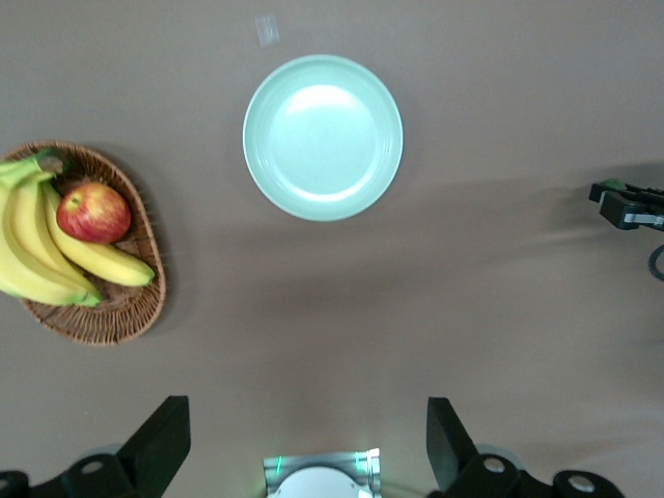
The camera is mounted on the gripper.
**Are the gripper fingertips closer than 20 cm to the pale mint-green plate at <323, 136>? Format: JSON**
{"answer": false}

